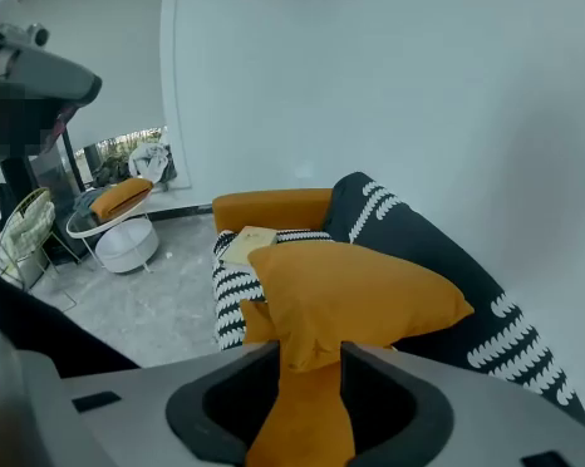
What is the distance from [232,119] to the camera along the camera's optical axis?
1.294 m

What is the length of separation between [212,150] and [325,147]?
880 mm

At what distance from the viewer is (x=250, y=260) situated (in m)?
0.629

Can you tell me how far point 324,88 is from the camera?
3.447ft

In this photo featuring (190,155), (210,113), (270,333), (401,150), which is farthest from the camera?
(190,155)

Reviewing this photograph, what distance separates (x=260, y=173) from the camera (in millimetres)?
1569

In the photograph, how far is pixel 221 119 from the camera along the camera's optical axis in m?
1.282

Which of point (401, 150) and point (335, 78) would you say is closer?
point (401, 150)

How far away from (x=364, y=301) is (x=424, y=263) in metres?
0.371

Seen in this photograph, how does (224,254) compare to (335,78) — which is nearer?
(224,254)

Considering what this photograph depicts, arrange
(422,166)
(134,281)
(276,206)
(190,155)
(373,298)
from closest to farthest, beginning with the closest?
(373,298) → (422,166) → (276,206) → (134,281) → (190,155)

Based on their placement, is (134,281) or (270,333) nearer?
(270,333)

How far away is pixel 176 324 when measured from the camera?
2.824 feet

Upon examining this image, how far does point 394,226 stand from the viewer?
0.585m

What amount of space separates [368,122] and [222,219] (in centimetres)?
77.1

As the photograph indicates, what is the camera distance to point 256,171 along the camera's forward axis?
61.10 inches

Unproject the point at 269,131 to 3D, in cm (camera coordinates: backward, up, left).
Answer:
(-137.7, 78.4, 18.3)

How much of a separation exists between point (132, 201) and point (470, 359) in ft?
5.133

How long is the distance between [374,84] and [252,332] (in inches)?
39.20

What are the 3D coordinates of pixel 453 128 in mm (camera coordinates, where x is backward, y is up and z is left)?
(-396, 306, -441)

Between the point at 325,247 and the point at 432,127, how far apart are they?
0.512 meters

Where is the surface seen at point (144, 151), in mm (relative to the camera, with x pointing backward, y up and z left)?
(-1321, 696, 1218)

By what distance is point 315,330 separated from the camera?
0.603ft
